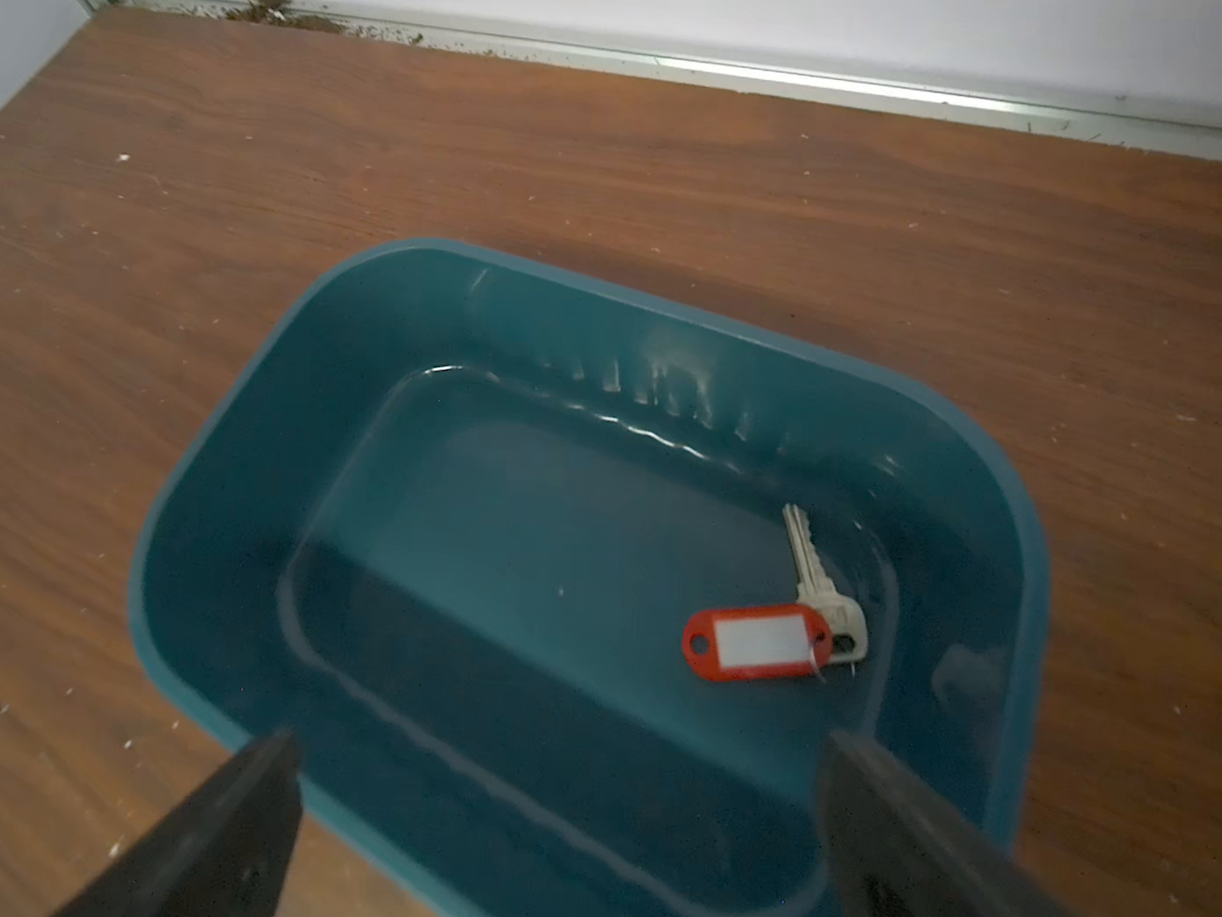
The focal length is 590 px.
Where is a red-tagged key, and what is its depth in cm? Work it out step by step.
Position in the image: (761, 640)
Edges: (682, 648), (832, 637)
Apparent size = √((832 - 682)² + (648 - 637)²) = 150 px
True size ≈ 5.0 cm
Depth = focal length · true size / apparent size = 590 · 5.0 / 150 = 19.7 cm
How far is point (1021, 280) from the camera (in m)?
0.260
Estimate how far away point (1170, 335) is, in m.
0.237
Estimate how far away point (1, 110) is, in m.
0.496
